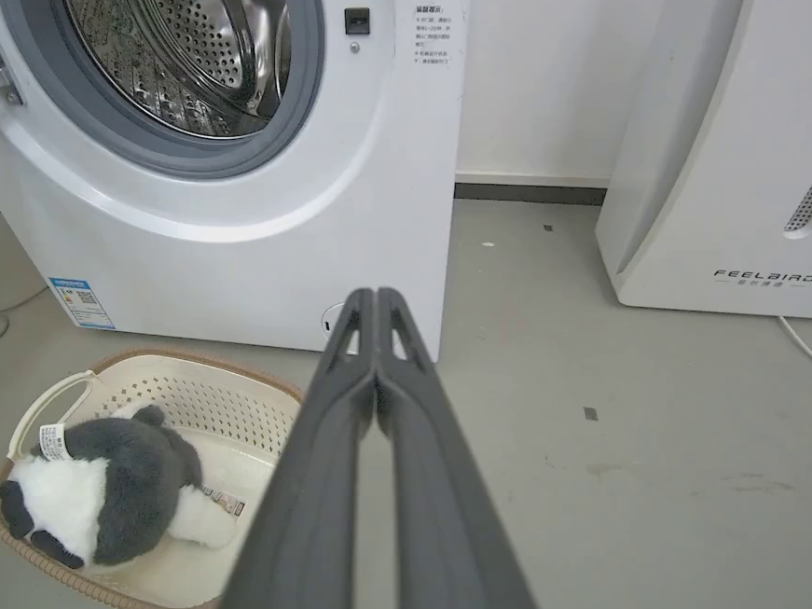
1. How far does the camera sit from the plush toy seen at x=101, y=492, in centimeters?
I'd estimate 39.7 cm.
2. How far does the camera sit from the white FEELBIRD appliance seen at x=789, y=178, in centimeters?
I'd estimate 56.0 cm.
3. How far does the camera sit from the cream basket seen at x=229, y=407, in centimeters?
I'd estimate 58.0 cm.
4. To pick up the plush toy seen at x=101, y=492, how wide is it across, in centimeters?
That'd be about 13.0 cm.
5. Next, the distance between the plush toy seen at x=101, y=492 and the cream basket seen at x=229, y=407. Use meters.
Around 0.194 m.
